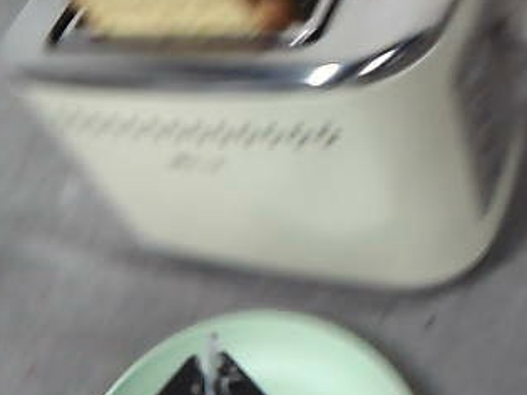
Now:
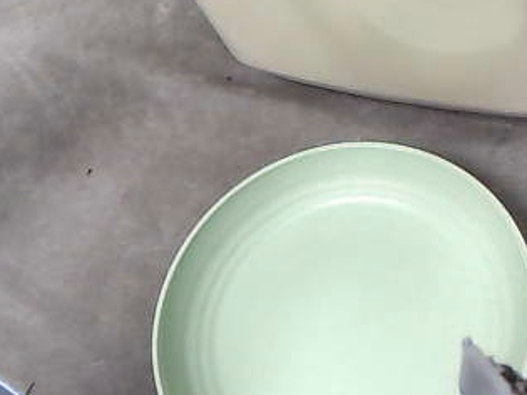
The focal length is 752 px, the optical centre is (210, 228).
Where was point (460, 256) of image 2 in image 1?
out of view
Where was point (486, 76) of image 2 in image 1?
[364, 253]
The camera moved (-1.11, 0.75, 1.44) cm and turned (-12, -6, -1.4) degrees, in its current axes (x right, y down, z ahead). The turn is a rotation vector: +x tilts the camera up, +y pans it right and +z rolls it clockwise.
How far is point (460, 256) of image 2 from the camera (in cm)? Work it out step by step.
Match in image 1: out of view, so can't triangulate
Depth by eye ≈ 39.0 cm
